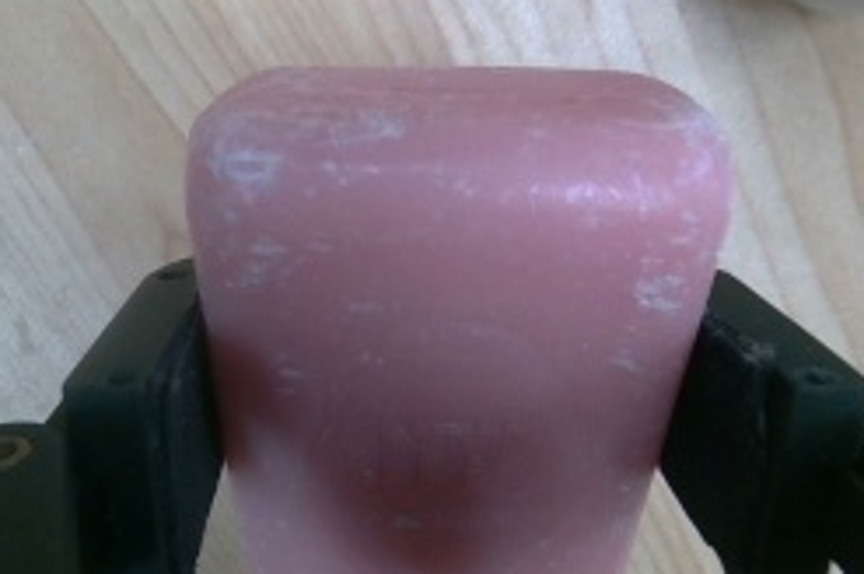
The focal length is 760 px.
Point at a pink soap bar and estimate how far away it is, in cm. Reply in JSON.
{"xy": [459, 218], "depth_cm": 6.3}
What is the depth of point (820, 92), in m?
0.132
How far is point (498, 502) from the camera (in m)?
0.077
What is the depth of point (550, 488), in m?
0.076
